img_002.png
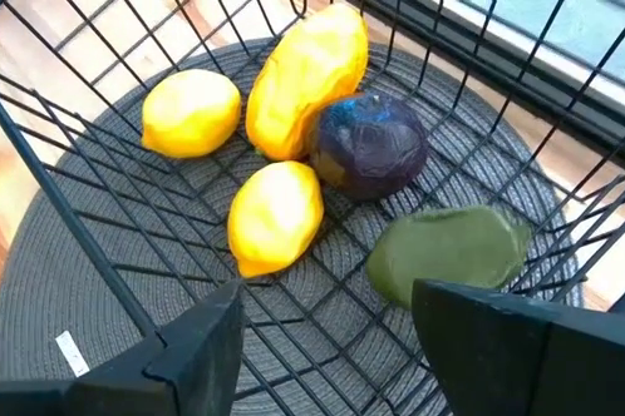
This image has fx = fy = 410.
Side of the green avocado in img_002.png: right.
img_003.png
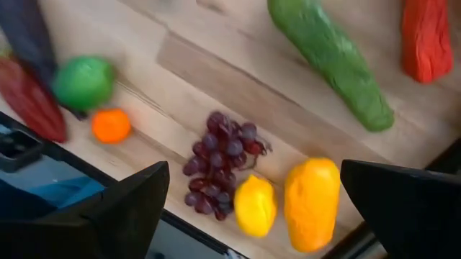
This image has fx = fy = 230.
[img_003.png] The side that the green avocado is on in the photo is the left.
